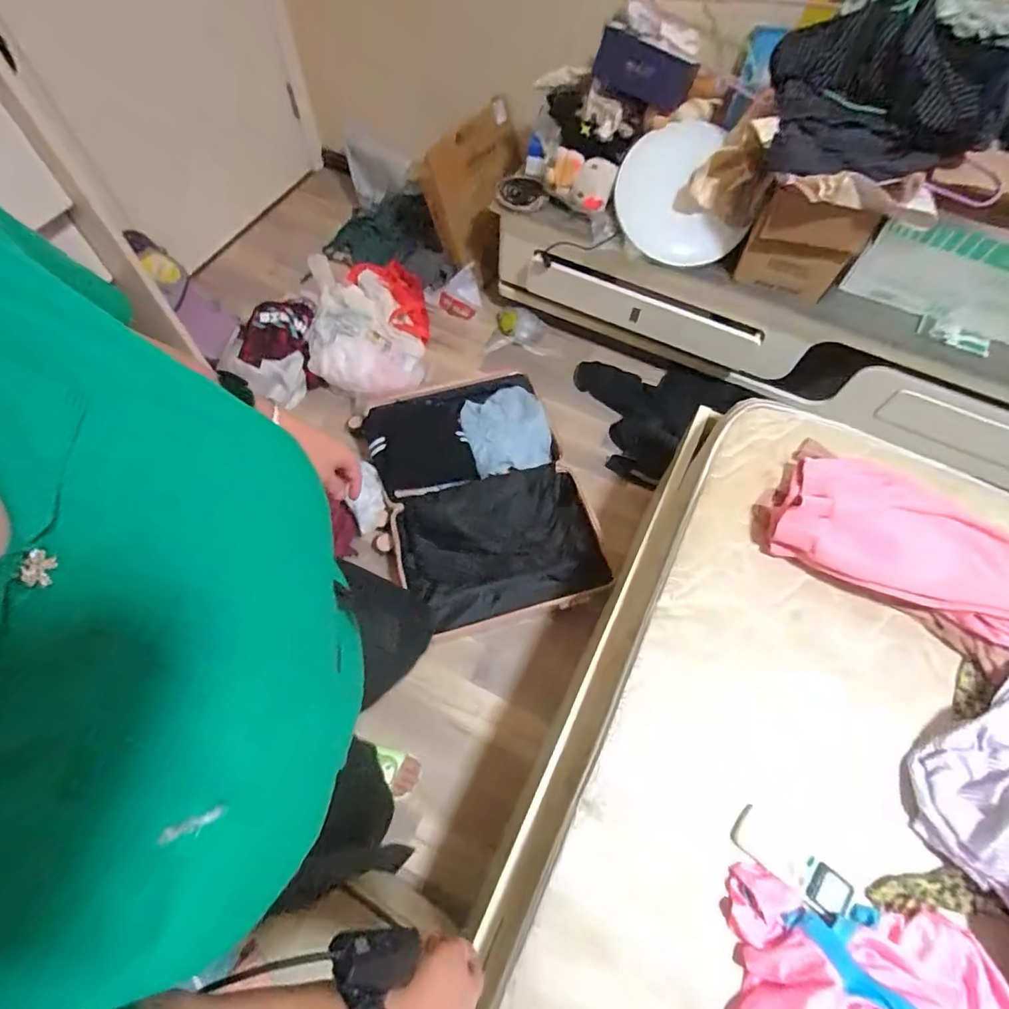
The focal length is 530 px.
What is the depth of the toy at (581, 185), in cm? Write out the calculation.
Edges: (546, 169), (611, 193)
Physical span ≈ 18.8 cm
Span in the image = √((611 - 546)² + (193 - 169)²) = 69 px
Depth = focal length × physical span / span in the image = 530 × 18.8 / 69 = 144.4 cm
